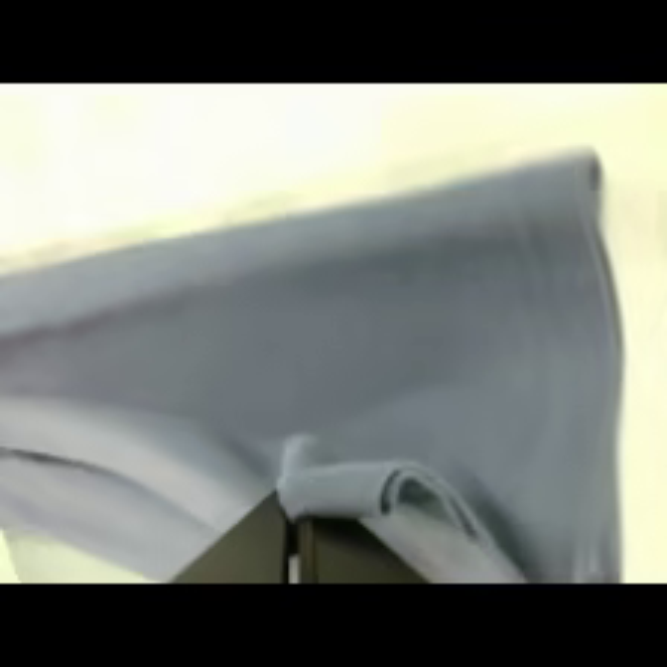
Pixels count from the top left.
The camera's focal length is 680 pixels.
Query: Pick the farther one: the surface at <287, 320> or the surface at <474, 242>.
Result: the surface at <287, 320>
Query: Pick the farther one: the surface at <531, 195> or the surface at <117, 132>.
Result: the surface at <117, 132>
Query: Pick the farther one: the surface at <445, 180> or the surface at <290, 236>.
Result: the surface at <290, 236>
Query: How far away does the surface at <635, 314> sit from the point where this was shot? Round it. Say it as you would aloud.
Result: eighteen centimetres
